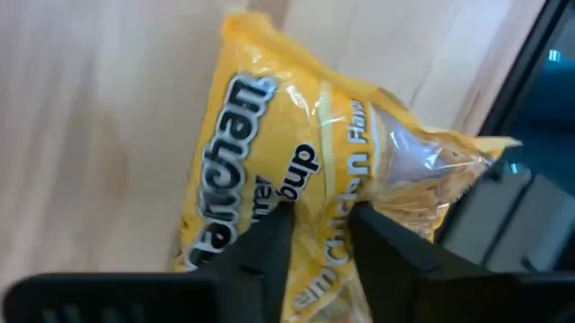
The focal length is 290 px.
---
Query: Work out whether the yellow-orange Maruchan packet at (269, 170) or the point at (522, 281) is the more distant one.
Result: the yellow-orange Maruchan packet at (269, 170)
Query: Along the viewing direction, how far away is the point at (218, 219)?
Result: 9.0 cm
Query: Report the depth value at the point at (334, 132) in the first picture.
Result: 8.4 cm
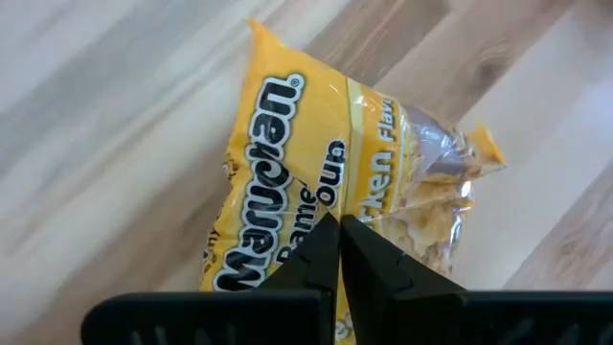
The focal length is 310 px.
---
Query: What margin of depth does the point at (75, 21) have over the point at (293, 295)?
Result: 7.7 cm
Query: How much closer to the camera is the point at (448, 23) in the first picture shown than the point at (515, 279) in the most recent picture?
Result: 7.3 cm
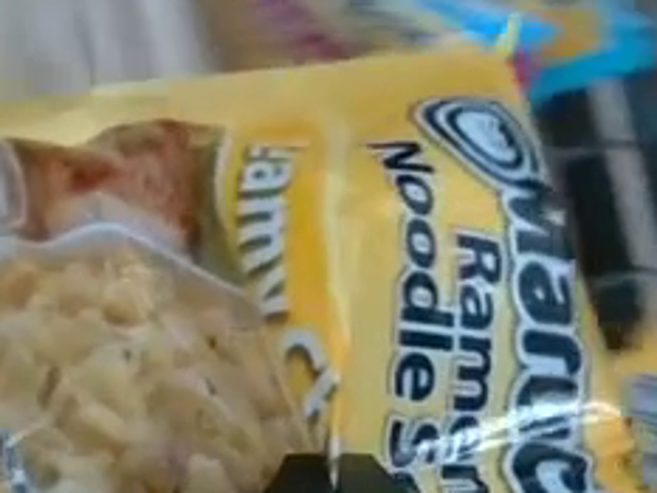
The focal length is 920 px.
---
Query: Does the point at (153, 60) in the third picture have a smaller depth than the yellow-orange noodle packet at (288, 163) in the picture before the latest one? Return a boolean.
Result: false
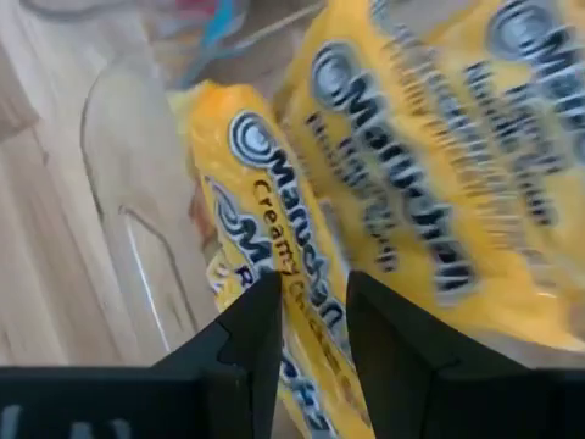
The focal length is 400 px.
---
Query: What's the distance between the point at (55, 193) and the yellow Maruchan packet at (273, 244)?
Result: 20.0 cm
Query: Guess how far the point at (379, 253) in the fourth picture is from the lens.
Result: 14.0 cm
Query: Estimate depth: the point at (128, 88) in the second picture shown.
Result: 11.8 cm
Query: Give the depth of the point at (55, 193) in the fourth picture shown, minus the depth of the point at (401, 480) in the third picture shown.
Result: 13.2 cm
